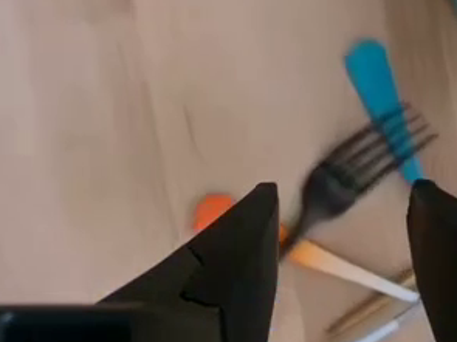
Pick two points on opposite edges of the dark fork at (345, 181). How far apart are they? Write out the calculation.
Physical size: about 2.4 cm
Opposite edges: (325, 157), (359, 198)
Apparent size = sqrt((359 - 325)^2 + (198 - 157)^2) = 53 px
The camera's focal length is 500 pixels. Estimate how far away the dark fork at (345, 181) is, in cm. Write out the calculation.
Depth = focal length * physical size / apparent size = 500 * 2.4 / 53 = 22.6 cm
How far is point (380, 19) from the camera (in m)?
0.24
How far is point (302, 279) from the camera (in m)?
0.23
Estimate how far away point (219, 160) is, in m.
0.22
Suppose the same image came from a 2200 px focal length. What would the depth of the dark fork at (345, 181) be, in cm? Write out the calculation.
Depth = focal length * physical size / apparent size = 2200 * 2.4 / 53 = 99.6 cm
